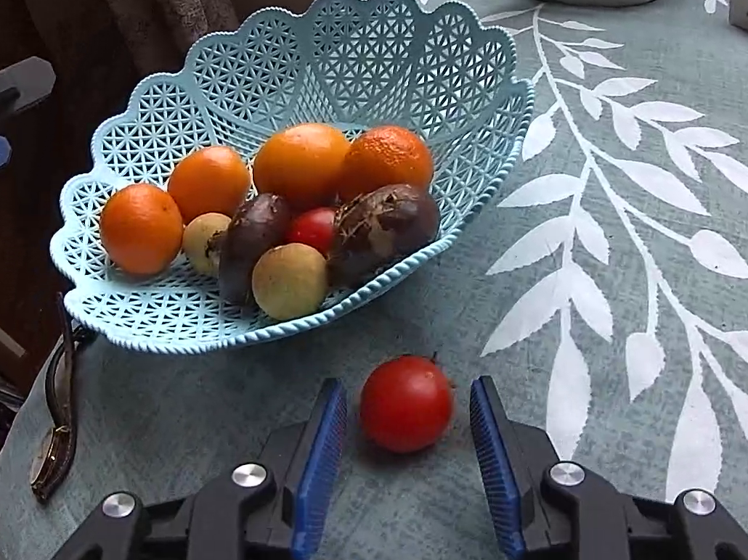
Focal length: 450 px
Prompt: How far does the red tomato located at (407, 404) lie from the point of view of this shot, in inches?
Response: 4.5in.

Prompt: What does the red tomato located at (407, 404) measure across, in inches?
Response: About 1.0in across.

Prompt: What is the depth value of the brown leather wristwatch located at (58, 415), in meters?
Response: 0.152m, roughly.

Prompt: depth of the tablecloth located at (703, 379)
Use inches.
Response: About 4.5in.

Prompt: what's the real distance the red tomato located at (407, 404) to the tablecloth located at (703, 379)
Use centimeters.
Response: Best guess: 9.1cm.

